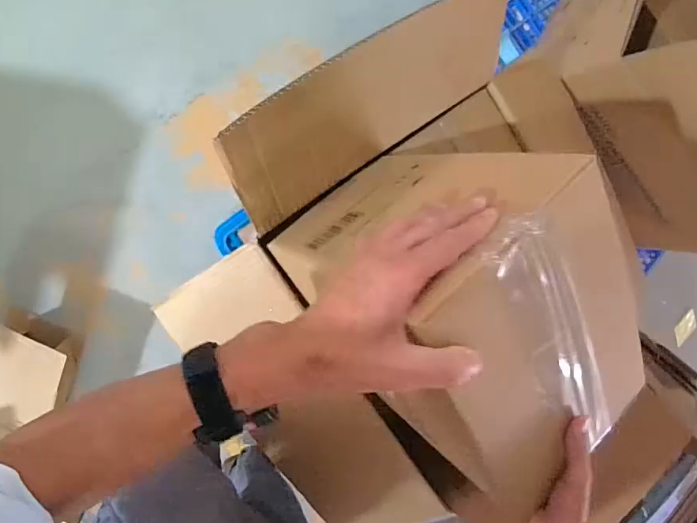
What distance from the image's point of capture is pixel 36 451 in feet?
0.74

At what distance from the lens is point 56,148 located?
1002 millimetres

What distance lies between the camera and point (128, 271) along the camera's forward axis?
47.55 inches

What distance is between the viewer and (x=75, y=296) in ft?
3.84

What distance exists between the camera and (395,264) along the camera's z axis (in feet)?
0.97

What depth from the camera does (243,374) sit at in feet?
0.93

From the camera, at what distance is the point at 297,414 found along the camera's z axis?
0.65 metres

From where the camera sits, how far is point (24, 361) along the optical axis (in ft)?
3.02

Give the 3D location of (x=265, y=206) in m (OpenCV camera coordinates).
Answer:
(-0.088, -0.060, 0.515)

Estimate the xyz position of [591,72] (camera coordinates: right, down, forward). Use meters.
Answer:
(0.425, -0.327, 0.718)

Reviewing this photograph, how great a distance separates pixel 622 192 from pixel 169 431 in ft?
3.08

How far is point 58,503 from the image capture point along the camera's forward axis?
0.23 m

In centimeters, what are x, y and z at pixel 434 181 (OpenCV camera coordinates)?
(8.1, -7.5, 44.4)
